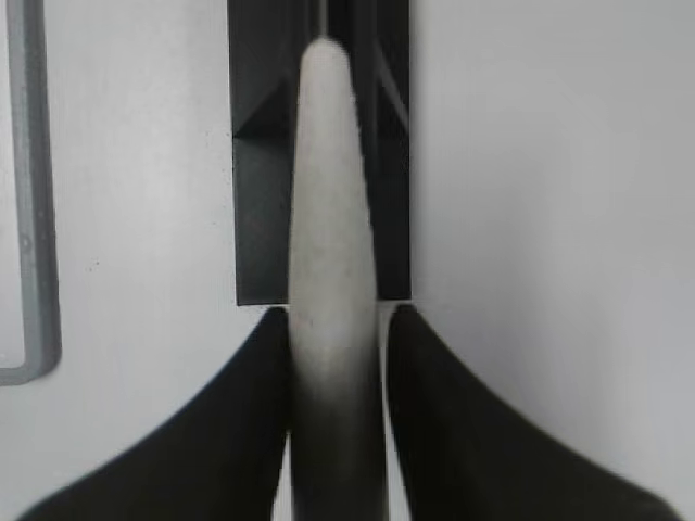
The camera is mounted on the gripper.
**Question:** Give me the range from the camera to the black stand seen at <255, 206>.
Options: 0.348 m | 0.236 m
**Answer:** 0.236 m

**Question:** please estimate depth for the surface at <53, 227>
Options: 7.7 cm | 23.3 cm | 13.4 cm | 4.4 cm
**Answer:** 23.3 cm

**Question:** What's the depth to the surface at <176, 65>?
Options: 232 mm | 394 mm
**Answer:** 232 mm

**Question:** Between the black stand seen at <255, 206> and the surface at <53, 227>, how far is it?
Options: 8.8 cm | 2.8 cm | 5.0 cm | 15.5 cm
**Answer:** 8.8 cm

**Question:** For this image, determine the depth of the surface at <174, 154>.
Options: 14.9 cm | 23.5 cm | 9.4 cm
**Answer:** 23.5 cm

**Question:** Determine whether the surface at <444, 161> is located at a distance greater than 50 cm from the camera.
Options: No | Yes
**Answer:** No

